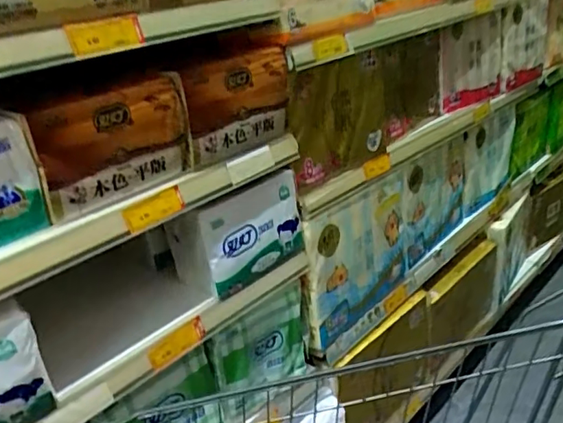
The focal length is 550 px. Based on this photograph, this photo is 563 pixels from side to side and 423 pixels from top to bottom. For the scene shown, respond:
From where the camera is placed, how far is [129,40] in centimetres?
74.8

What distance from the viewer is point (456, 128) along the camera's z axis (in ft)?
4.514

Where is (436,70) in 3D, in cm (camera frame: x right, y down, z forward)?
(36.3, -33.1, 128.3)

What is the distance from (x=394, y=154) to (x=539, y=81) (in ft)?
2.380

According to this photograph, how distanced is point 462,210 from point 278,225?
738 millimetres

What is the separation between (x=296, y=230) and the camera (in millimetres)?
1033

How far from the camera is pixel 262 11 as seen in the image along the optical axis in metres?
0.836

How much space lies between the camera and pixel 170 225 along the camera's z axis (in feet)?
3.129

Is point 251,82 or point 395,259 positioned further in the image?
point 395,259

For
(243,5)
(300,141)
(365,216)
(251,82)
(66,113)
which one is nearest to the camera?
(66,113)

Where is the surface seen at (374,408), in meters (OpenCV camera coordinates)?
(0.232, 0.492, 1.364)

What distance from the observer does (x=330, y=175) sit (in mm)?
1067

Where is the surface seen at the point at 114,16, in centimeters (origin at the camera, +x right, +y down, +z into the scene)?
(-21.0, -24.5, 68.7)

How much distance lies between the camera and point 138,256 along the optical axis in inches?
41.28

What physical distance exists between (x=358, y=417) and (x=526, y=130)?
1001mm

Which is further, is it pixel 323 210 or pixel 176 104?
pixel 323 210

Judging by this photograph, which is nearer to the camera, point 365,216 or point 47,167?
point 47,167

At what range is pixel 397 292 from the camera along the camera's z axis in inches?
52.48

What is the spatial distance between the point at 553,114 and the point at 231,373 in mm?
1413

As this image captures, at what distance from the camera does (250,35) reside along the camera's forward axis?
85.6 centimetres

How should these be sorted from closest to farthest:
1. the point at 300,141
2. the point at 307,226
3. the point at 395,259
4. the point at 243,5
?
1. the point at 243,5
2. the point at 300,141
3. the point at 307,226
4. the point at 395,259

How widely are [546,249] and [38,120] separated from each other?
185.9 centimetres

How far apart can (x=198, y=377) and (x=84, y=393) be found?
0.259 meters
